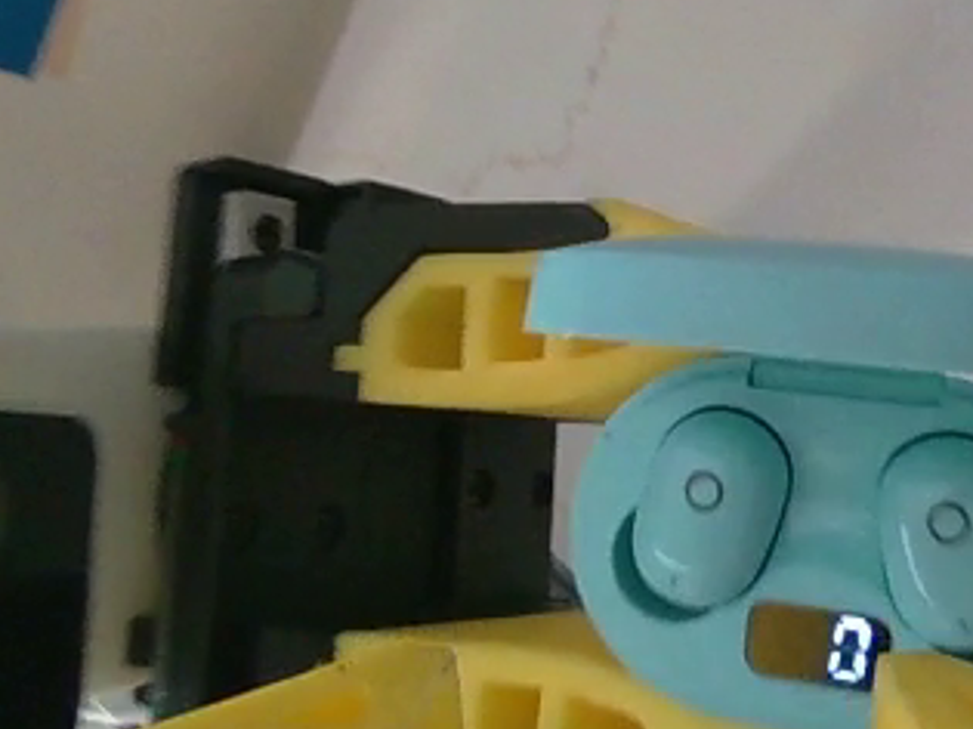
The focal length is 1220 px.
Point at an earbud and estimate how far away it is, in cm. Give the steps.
Pixel: (721, 471)
Opposite edges: (677, 606), (741, 416)
Size in the image = √((741 - 677)² + (606 - 416)²) = 200 px
True size ≈ 2.1 cm
Distance from the camera = focal length × true size / size in the image = 1220 × 2.1 / 200 = 12.8 cm
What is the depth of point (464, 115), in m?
0.615
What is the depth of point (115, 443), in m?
0.168
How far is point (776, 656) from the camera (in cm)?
13.1
